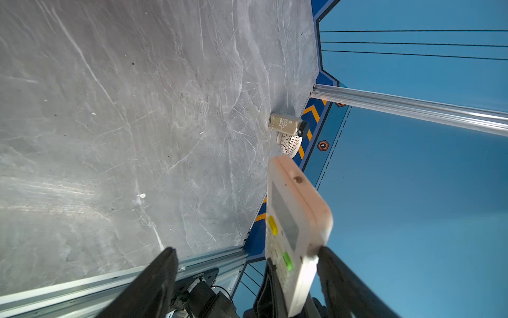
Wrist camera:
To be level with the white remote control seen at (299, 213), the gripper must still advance 1cm.
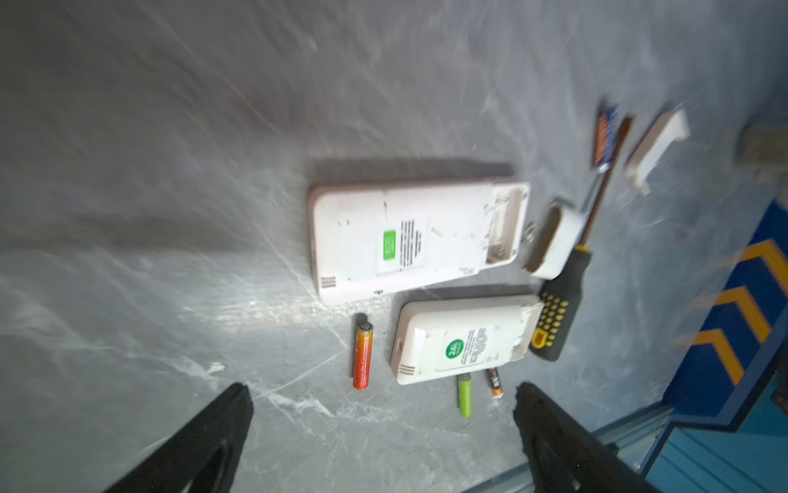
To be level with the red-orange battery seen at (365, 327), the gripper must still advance 7cm.
